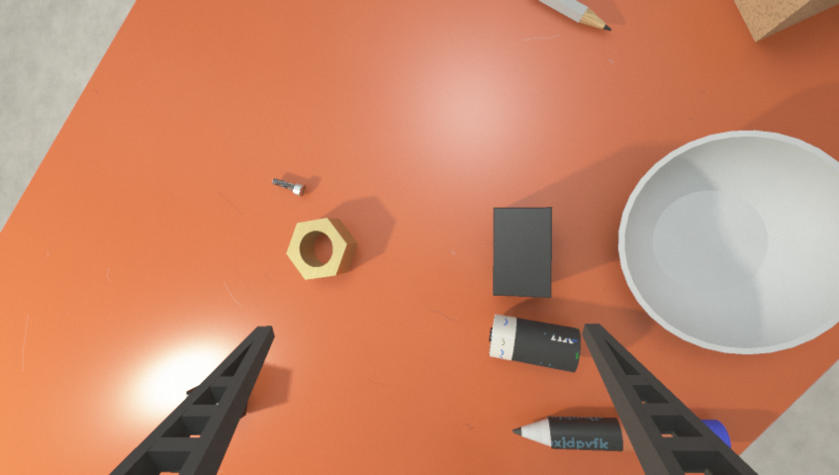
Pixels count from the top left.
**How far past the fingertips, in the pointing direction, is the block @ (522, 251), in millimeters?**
77 mm

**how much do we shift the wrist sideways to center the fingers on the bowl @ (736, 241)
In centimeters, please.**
17.7 cm right

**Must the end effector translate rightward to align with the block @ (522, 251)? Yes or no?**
Yes

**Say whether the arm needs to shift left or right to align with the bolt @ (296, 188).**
Left

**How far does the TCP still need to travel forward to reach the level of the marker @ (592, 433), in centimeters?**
4.3 cm

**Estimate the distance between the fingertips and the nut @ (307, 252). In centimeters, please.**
16.5 cm

